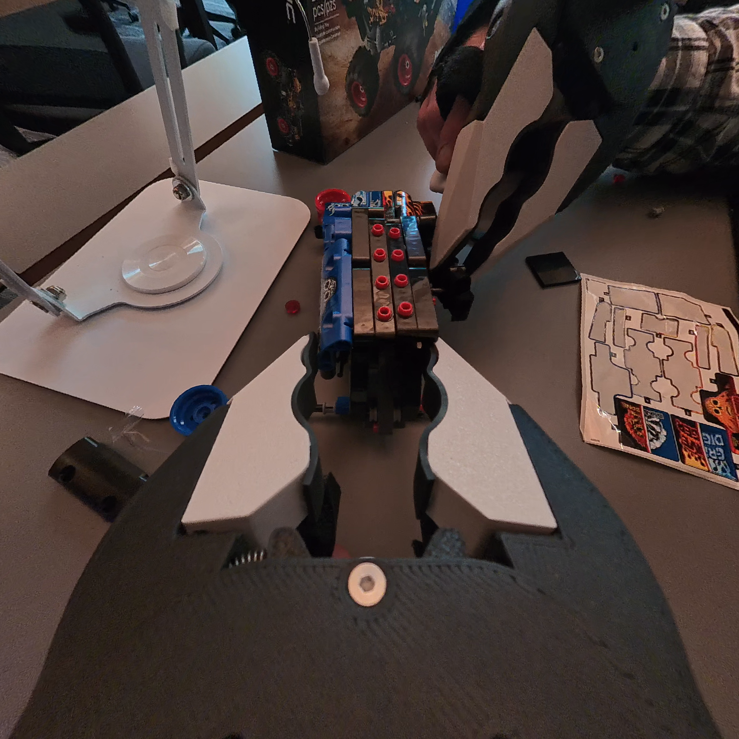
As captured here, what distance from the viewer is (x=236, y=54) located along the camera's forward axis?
46.0 cm

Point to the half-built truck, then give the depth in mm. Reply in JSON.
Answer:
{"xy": [380, 280], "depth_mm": 129}

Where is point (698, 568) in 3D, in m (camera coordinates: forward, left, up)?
(0.154, -0.164, -0.099)

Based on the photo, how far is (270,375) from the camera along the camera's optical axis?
0.343 feet

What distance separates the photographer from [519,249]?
0.26 meters

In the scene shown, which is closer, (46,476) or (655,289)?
(46,476)

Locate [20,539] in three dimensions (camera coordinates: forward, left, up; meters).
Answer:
(0.160, 0.180, -0.088)

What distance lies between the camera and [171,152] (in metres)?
0.24

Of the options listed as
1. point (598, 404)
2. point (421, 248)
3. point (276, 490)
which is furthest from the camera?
point (598, 404)

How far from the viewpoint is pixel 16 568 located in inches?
6.07

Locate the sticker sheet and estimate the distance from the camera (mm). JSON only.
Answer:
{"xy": [656, 351], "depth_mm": 215}

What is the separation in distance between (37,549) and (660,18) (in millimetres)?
397

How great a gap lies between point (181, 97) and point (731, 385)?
1.325 ft

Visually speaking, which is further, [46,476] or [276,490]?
[46,476]

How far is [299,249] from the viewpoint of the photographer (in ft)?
0.87

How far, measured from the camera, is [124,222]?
0.27 meters

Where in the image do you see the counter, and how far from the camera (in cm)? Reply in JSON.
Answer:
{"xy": [520, 360], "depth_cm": 21.2}

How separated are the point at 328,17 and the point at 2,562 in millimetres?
412

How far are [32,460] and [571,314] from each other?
36.1 centimetres

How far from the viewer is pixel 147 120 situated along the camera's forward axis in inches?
14.50
